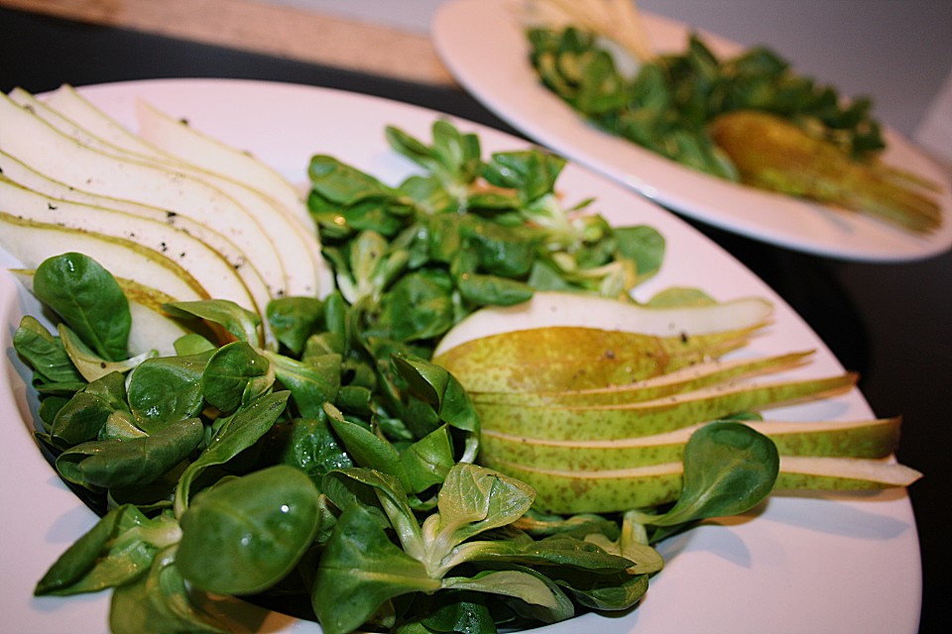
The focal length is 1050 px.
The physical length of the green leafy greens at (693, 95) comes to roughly 14.2 cm.
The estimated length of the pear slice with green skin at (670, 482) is 9.5 cm.
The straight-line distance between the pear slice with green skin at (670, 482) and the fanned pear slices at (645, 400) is 2.2 cm.
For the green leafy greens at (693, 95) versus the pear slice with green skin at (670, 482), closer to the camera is the pear slice with green skin.
